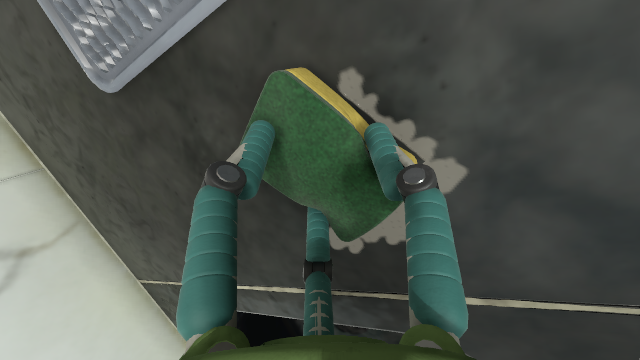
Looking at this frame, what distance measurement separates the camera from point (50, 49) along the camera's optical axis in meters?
0.21

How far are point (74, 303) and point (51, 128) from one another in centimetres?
24.9

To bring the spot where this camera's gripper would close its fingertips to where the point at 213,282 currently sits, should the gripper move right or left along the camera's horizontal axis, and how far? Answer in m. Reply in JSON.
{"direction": "left", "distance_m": 0.026}

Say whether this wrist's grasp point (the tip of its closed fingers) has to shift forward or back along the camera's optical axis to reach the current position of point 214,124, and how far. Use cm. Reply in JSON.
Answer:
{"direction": "forward", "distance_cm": 5.0}

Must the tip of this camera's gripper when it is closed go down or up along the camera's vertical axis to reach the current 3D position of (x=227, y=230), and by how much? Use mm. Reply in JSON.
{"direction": "down", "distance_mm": 22}

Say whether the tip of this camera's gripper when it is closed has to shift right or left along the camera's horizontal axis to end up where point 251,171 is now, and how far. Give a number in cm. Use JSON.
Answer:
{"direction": "left", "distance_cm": 2.7}

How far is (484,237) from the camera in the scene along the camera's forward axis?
14.3cm

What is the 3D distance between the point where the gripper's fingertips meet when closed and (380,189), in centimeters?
3.6

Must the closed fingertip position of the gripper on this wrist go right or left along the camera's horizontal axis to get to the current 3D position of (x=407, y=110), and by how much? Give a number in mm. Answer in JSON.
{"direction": "right", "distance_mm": 50}

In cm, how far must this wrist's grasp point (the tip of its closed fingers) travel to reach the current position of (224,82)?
9.7

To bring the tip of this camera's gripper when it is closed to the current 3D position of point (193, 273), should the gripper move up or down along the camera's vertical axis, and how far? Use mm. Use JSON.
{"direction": "down", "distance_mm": 30}

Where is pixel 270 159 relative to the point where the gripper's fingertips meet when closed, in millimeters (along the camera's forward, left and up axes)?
(5, 29, 6)

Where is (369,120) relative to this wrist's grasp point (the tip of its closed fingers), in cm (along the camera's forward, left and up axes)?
(0.6, -3.0, 2.9)

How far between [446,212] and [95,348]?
1.702ft

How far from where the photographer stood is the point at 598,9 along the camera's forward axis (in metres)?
0.09

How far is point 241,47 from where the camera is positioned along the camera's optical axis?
14.4 centimetres

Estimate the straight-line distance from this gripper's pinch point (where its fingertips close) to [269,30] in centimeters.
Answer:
8.7

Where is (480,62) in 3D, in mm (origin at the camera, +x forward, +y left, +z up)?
(106, -76, 55)

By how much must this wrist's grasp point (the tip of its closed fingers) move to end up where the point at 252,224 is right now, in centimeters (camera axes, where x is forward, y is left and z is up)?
(8.8, 6.5, -5.0)

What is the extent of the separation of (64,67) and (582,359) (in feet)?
1.60
